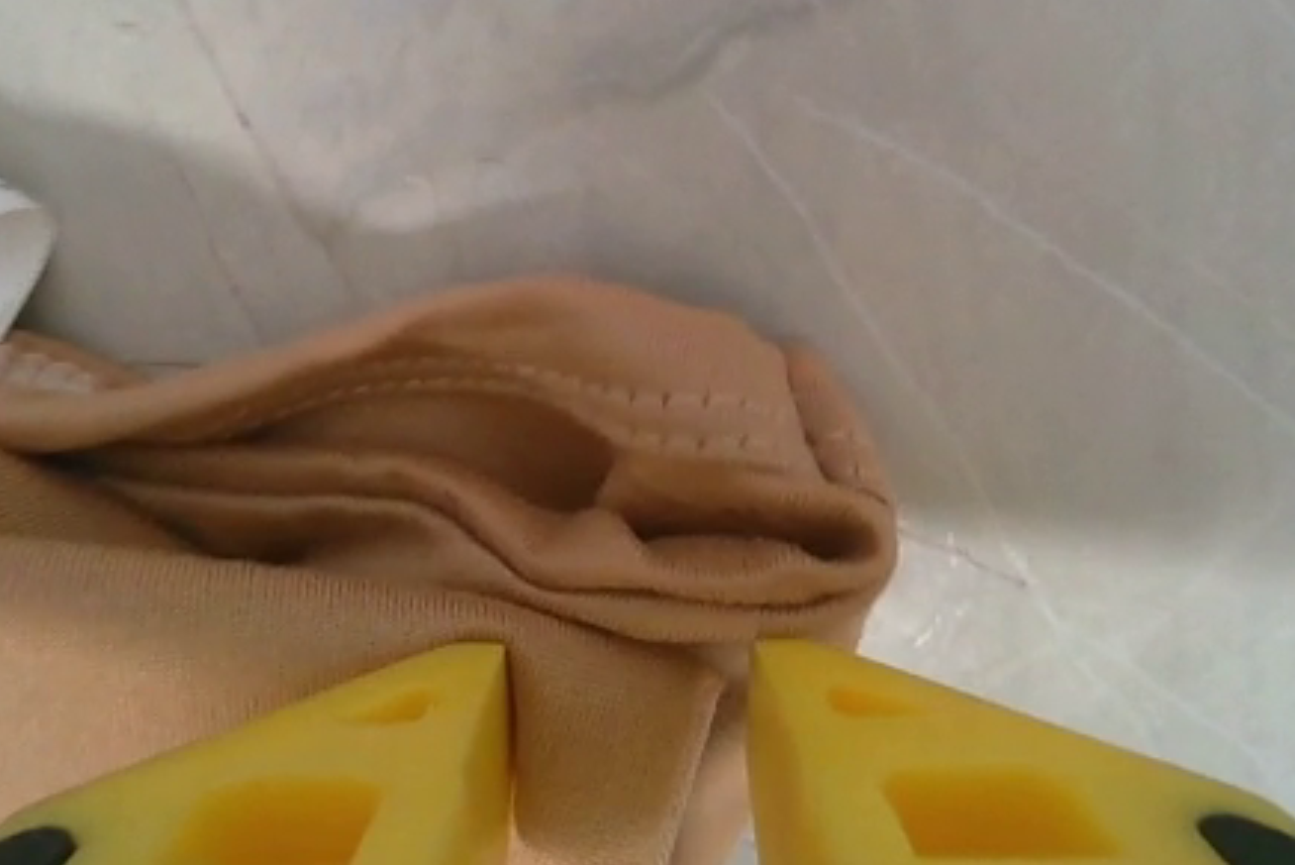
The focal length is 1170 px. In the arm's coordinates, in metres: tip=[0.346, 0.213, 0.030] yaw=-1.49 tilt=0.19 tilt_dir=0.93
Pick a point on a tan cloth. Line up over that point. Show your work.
Tan cloth: pixel (595, 480)
Going straight down, the gripper lands at: (628, 703)
Offset right in the image ≈ -0.004 m
Offset up in the image ≈ 0.014 m
Image right, in the arm's axes = (cos(yaw), sin(yaw)) = (cos(-1.49), sin(-1.49)) = (0.081, -0.997)
Image up, in the arm's axes = (-sin(yaw), cos(yaw)) = (0.997, 0.081)
Move = offset right × image right + offset up × image up = -0.004 × (0.081, -0.997) + 0.014 × (0.997, 0.081) = (0.014, 0.005) m
Goal = tip + move = (0.346, 0.213) + (0.014, 0.005) = (0.360, 0.218) m
Length of the move = √(0.014² + 0.005²) = 0.015 m
Lined up before moving (within 0.02 m)? 0.015 < 0.02, so yes
